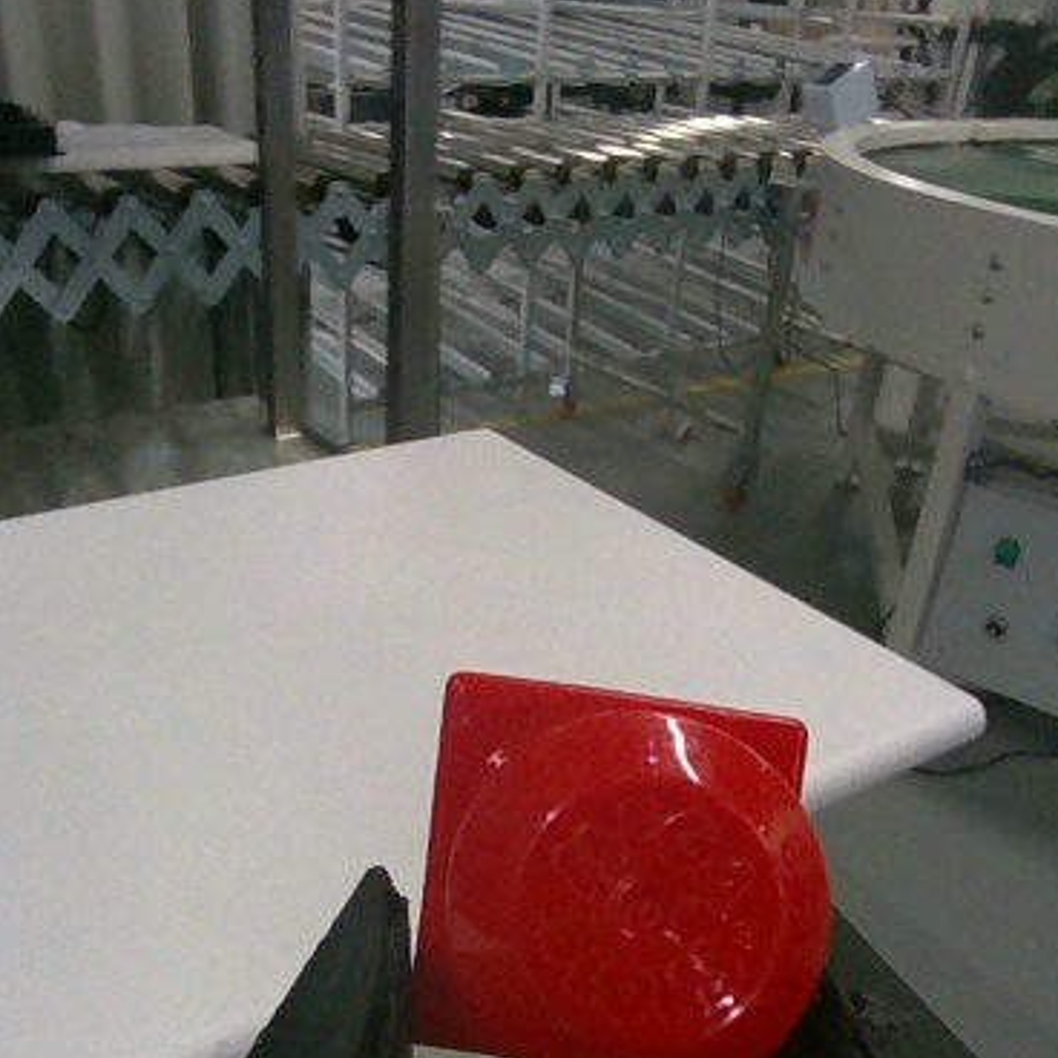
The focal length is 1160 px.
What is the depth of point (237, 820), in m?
0.512
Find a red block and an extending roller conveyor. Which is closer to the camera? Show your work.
Red block: pixel (616, 889), depth: about 8.0 cm
Extending roller conveyor: pixel (116, 225), depth: about 166.9 cm
Comparison: 8.0 < 166.9
Closer: red block
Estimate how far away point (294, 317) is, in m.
1.585
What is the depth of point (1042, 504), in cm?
157.8
